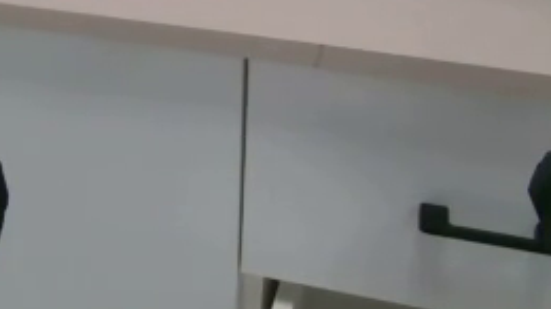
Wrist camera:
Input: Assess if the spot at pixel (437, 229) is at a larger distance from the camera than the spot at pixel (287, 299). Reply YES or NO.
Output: NO.
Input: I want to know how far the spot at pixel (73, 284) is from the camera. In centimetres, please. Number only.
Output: 63.9
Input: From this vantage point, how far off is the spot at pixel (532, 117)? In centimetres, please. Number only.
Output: 45.7
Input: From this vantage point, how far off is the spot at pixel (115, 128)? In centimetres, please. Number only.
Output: 52.3
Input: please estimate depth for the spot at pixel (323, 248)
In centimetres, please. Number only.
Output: 55.6
